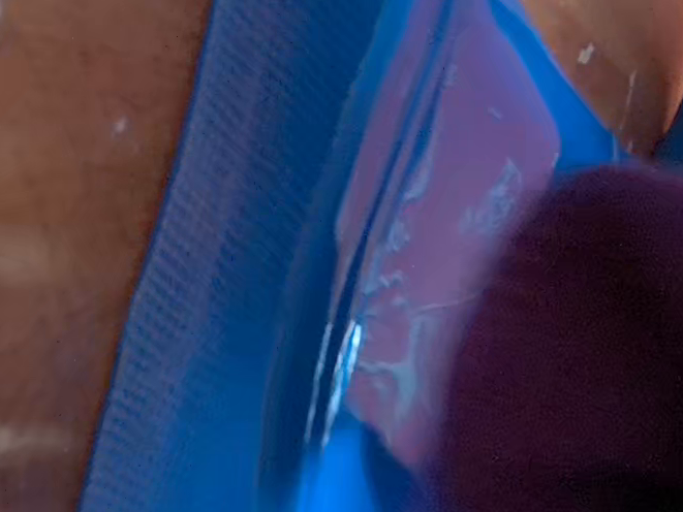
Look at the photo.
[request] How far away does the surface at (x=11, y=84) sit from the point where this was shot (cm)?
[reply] It's 7.9 cm away.
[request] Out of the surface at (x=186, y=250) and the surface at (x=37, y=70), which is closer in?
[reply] The nearer one is the surface at (x=37, y=70).
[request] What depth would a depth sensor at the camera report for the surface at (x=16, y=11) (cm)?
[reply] About 7.7 cm from the camera.
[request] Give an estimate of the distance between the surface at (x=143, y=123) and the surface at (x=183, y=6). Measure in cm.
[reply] About 1.7 cm.
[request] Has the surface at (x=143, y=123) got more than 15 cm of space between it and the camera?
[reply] No
